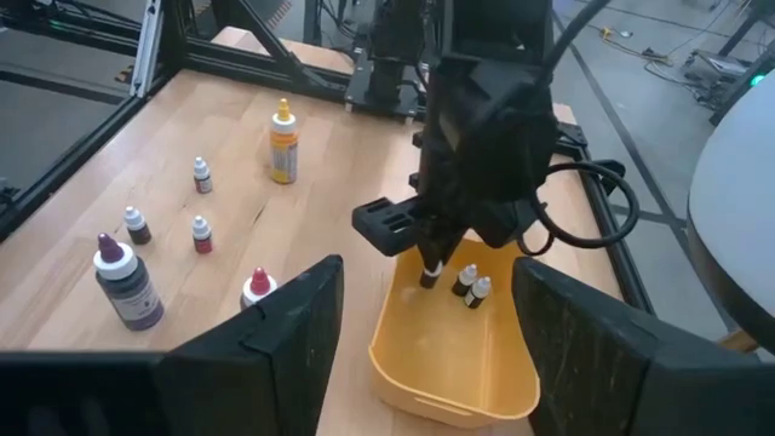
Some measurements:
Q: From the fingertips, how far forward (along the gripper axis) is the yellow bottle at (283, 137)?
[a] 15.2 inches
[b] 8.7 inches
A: a
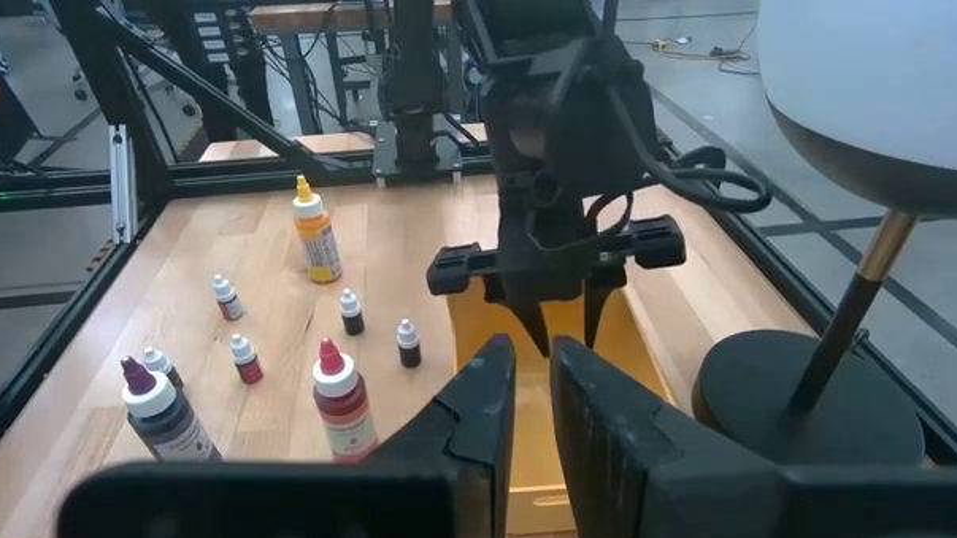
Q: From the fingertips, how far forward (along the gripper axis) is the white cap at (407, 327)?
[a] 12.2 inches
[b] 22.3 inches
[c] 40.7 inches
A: a
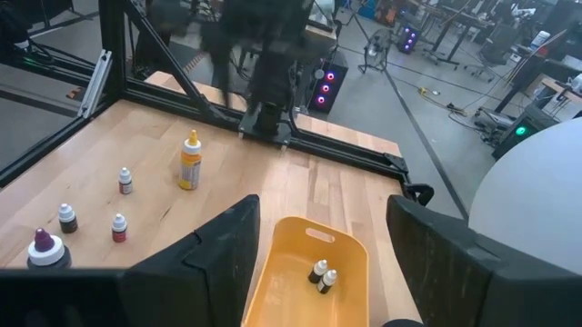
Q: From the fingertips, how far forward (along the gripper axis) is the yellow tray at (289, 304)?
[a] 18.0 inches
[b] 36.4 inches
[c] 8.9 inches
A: c
